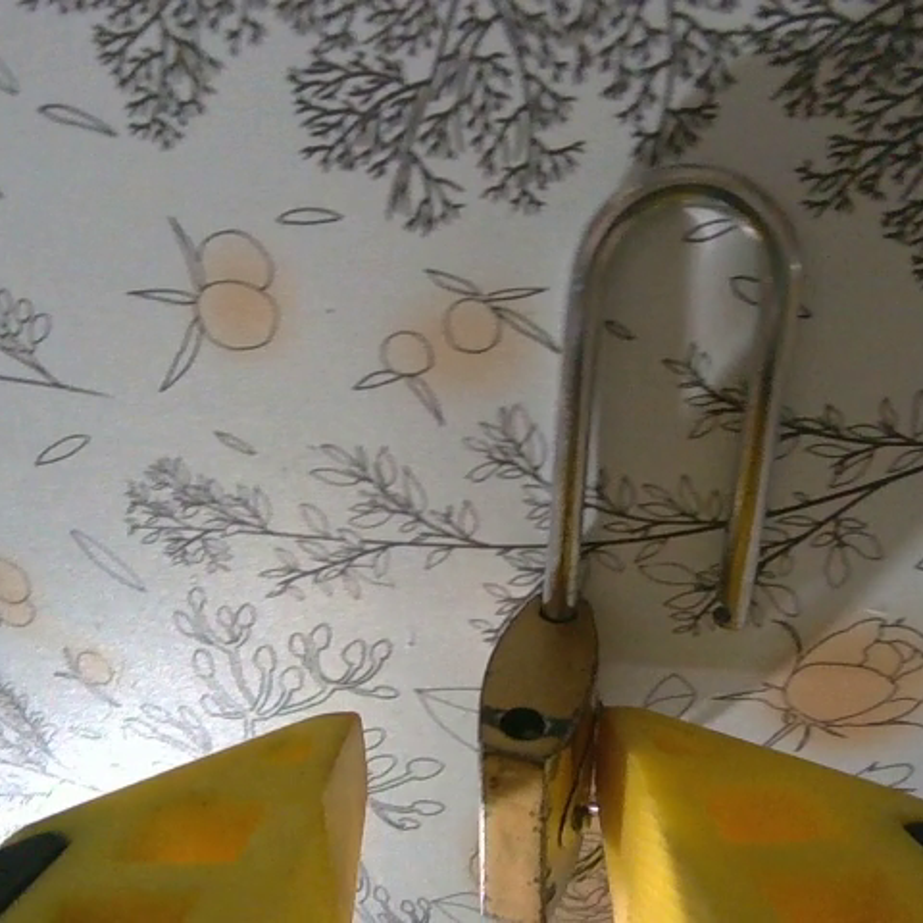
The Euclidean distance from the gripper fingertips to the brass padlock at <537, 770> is 1.3 centimeters.
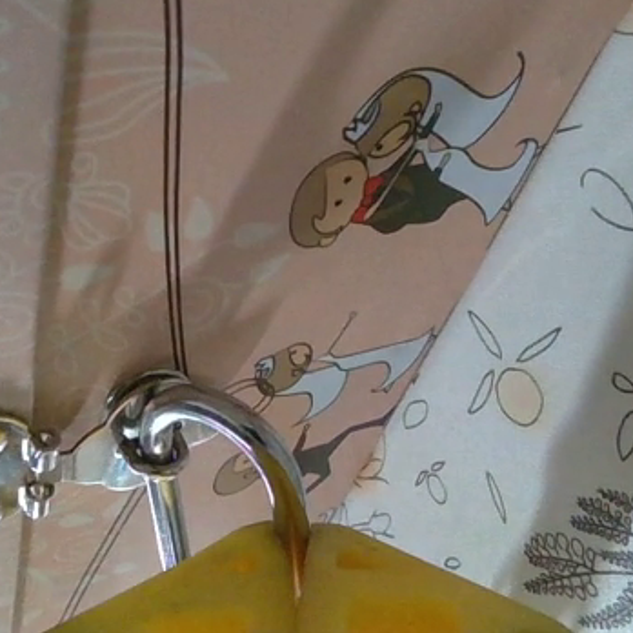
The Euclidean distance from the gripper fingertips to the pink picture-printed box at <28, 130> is 6.4 centimeters.
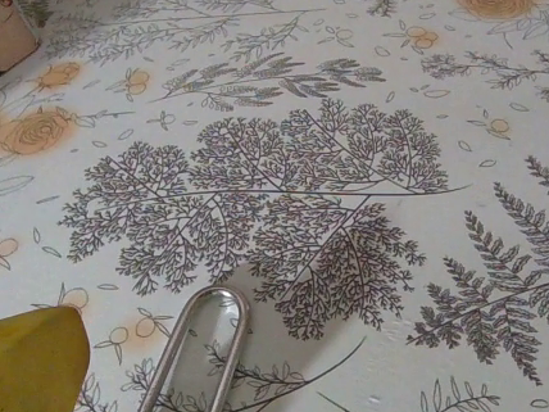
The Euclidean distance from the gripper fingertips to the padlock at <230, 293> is 9.1 centimeters.
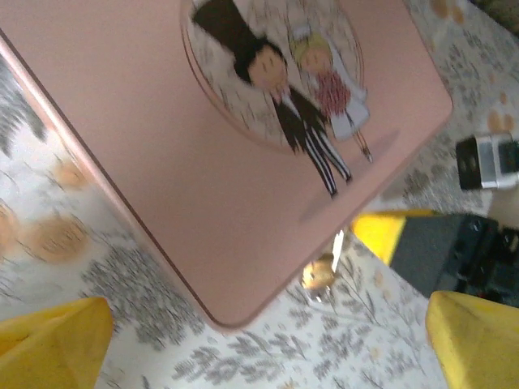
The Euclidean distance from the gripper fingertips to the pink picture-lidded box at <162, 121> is 9.1 centimeters.
